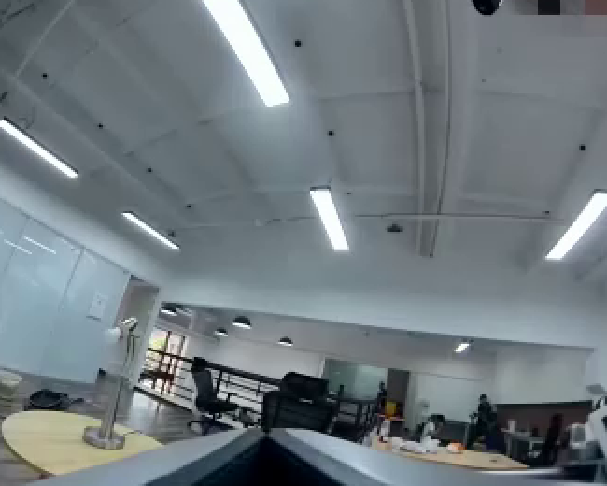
As the crow flies, the surface at (402,135) to the surface at (84,152) is 4.74 m.
As the crow flies, the surface at (361,242) to the surface at (107,264) is 4.83 m.
As the crow flies, the surface at (98,320) to the surface at (34,118) is 3.72 m.
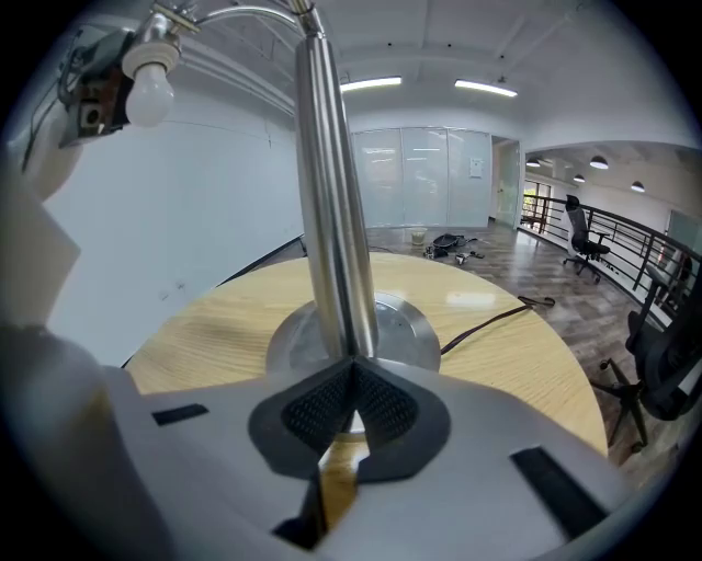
As the crow flies, the surface at (489,375) to the surface at (462,262) is 2.15 m.
As the crow flies, the surface at (428,363) to the surface at (235,215) is 2.85 m.
As the crow flies, the surface at (426,204) to the surface at (221,363) is 4.50 m.
